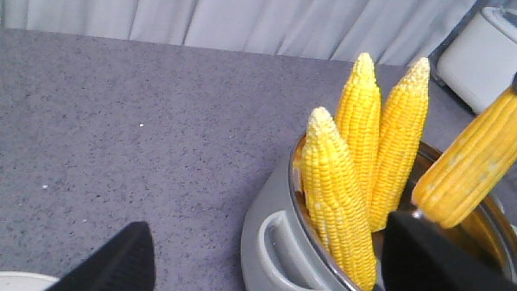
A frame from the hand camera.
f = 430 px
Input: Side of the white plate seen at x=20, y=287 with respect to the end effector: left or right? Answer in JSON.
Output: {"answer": "left"}
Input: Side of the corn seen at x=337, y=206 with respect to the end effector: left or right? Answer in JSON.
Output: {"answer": "right"}
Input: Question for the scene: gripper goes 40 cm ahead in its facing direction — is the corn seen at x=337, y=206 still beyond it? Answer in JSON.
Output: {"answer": false}
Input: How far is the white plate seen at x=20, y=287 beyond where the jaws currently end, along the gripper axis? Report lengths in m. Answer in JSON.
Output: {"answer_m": 0.159}
